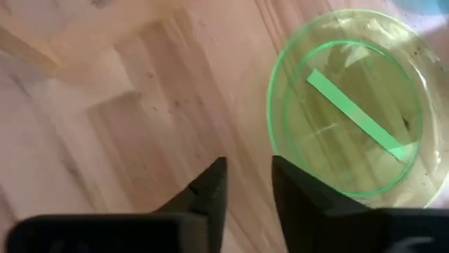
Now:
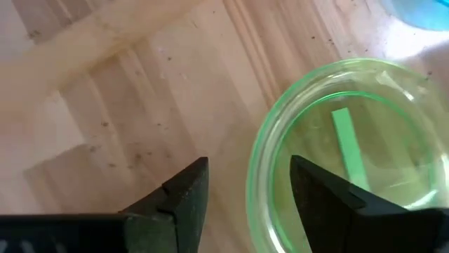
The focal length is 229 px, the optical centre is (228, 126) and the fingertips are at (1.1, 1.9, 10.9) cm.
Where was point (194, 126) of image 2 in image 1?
[220, 73]
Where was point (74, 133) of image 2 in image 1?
[125, 81]
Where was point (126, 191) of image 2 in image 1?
[167, 131]
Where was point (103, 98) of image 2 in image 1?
[149, 55]
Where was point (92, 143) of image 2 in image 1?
[139, 90]
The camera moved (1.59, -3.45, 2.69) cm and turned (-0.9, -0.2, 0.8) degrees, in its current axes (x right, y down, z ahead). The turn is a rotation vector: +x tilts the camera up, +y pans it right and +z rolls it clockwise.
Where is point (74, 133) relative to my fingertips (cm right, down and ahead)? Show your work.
Match in image 1: (125, 81)
Lens distortion: small
Corrected for the turn = (125, 81) rotated by (0.9, 0.2, -0.8) degrees = (125, 79)
Parallax in y = 79 - 133 = -54 px
Pixels from centre = 79 - 126 = -47 px
Depth = (focal length * move down - pixels from centre * move ahead) / parallax = (229 * (-3.45) - (-47) * 2.69) / (-54) = (-790.05 - (-126.43)) / (-54) = -663.62 / (-54) = 12.3 cm
Right of the camera = (x - centre x) * depth / focal length = (74 - 228) * 12.3 / 229 = -8.3 cm
Down from the camera = (y - centre y) * depth / focal length = (133 - 126) * 12.3 / 229 = 0.4 cm
Offset = (right, down, depth) - fingertips = (-8.3, 0.4, 12.3) - (1.1, 1.9, 10.9) = (-9.4, -1.5, 1.4) cm
Between the fingers? no
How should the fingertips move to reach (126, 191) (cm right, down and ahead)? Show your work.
Match in image 1: (167, 131)
Lens distortion: small
Corrected for the turn = (167, 131) rotated by (0.9, 0.2, -0.8) degrees = (168, 128)
Parallax in y = 128 - 191 = -63 px
Pixels from centre = 128 - 126 = 2 px
Depth = (focal length * move down - pixels from centre * move ahead) / parallax = (229 * (-3.45) - 2 * 2.69) / (-63) = (-790.05 - 5.38) / (-63) = -795.43 / (-63) = 12.6 cm
Right of the camera = (x - centre x) * depth / focal length = (126 - 228) * 12.6 / 229 = -5.6 cm
Down from the camera = (y - centre y) * depth / focal length = (191 - 126) * 12.6 / 229 = 3.6 cm
Offset = (right, down, depth) - fingertips = (-5.6, 3.6, 12.6) - (1.1, 1.9, 10.9) = (-6.7, 1.7, 1.7) cm
Between the fingers? no
